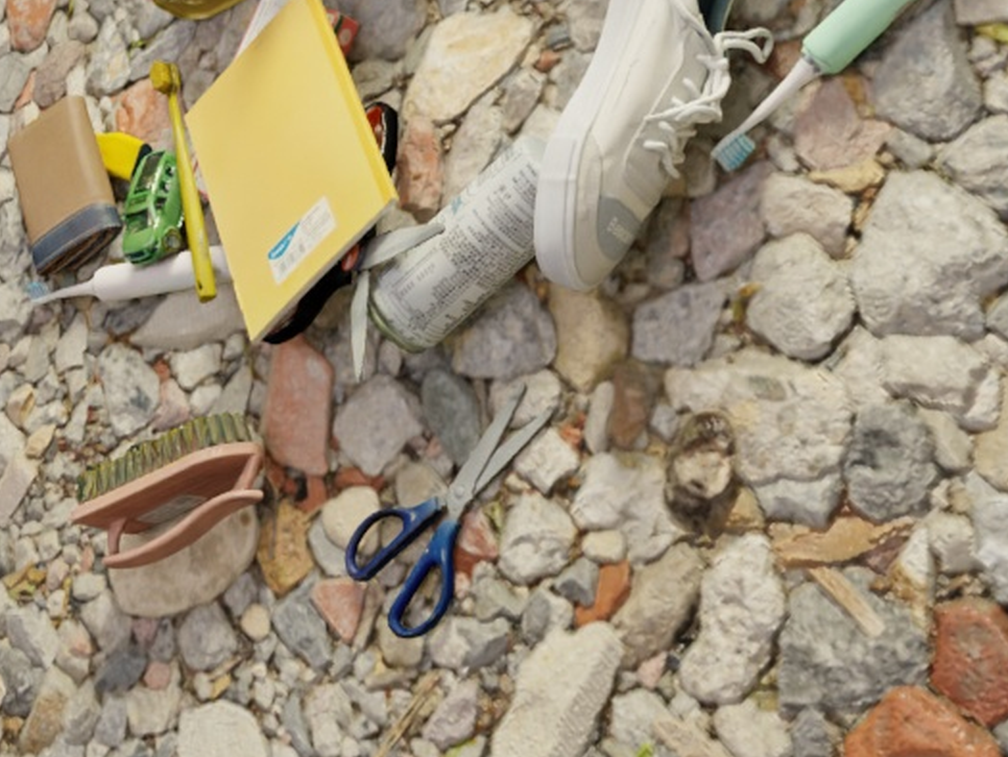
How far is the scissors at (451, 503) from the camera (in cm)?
105.5
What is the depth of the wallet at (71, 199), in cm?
132.8
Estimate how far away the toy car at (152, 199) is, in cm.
125.9
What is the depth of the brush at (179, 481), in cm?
117.3
